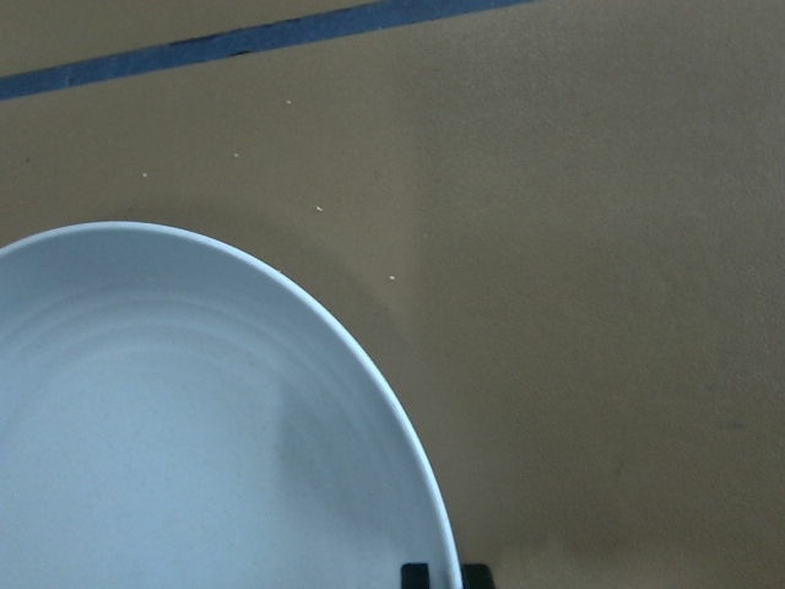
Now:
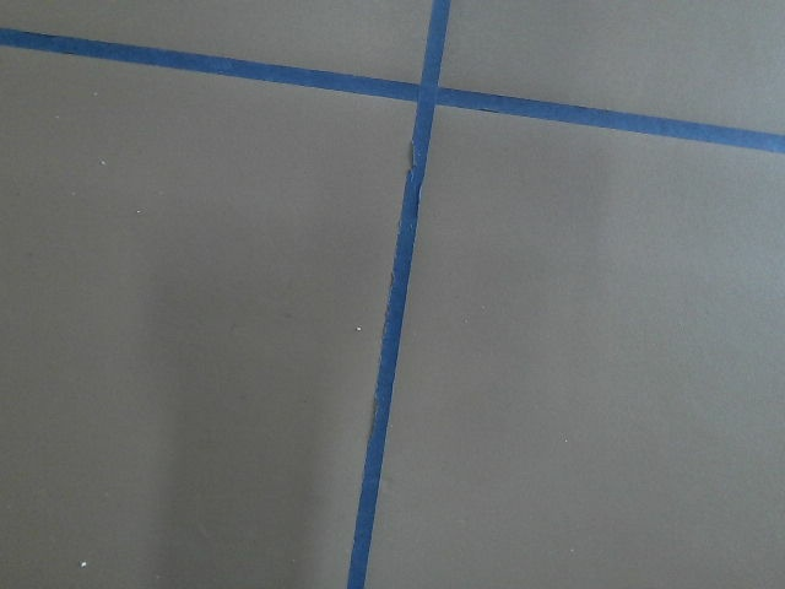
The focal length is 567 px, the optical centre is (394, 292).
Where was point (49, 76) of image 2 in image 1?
[215, 97]
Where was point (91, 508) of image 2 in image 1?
out of view
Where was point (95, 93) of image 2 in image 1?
[288, 103]
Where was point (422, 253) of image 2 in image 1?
out of view
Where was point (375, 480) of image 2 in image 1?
out of view
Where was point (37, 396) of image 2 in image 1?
out of view
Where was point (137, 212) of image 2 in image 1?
[393, 282]
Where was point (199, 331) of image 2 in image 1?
[554, 490]
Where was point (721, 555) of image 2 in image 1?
out of view
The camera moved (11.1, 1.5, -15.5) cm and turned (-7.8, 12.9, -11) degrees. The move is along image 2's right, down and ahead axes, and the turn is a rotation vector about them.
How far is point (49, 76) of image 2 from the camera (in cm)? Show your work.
In image 1: (215, 97)
Lens distortion: small
With the camera's turn undone = (215, 97) rotated by (7.8, -12.9, 11) degrees = (101, -70)
Disparity in y = -70 − 76 = -146 px
Pixels from centre = -70 − 292 = -362 px
Depth = (focal length × move down − pixels from centre × move ahead) / disparity = (567 × 1.5 − (-362) × (-15.5)) / (-146) = (850.5 − 5611) / (-146) = -4760.5 / (-146) = 32.6 cm
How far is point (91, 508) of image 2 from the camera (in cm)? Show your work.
In image 1: out of view, so can't triangulate
Estimated depth ≈ 32.7 cm
